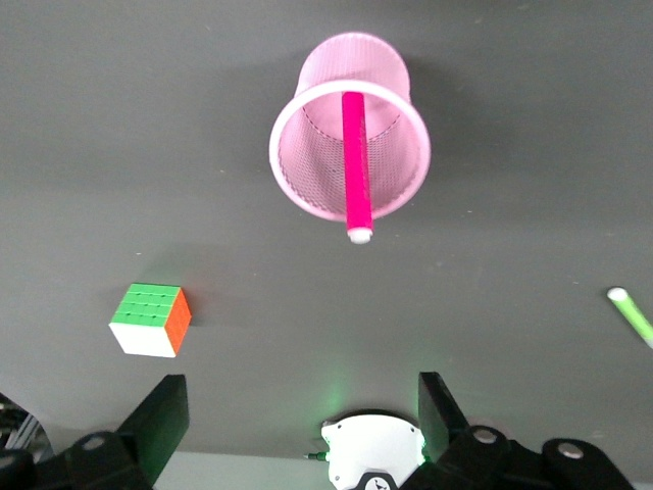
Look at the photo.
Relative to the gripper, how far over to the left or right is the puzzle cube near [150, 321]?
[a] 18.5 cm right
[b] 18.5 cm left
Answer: b
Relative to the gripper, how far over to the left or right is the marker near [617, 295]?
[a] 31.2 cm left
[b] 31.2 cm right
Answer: b
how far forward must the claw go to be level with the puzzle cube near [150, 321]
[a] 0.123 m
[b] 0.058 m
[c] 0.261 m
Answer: c
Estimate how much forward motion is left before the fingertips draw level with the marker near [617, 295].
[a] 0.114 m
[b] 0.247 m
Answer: b
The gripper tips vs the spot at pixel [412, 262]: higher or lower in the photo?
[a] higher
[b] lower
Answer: b
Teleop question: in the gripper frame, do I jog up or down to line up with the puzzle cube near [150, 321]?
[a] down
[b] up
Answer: a
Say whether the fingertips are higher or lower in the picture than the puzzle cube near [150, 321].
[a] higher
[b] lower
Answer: b
